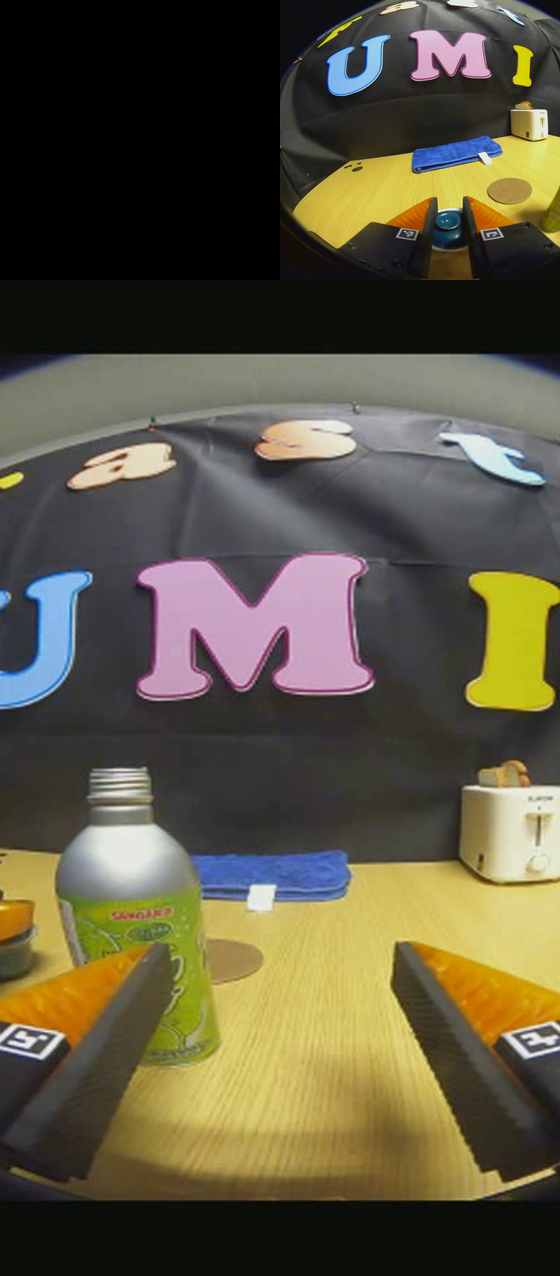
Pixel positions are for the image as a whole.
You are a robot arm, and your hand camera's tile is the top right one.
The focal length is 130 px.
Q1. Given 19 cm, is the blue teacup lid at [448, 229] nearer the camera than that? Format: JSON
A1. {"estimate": true}

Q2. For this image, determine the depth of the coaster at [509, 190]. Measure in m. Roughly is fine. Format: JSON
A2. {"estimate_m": 0.17}

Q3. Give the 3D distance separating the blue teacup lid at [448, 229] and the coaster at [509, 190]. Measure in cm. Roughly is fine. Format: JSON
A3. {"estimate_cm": 17}

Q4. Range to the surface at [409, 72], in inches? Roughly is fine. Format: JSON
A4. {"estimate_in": 17}

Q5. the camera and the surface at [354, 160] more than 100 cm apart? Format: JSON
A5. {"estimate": false}

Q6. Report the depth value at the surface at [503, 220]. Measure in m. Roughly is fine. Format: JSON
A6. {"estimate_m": 0.06}

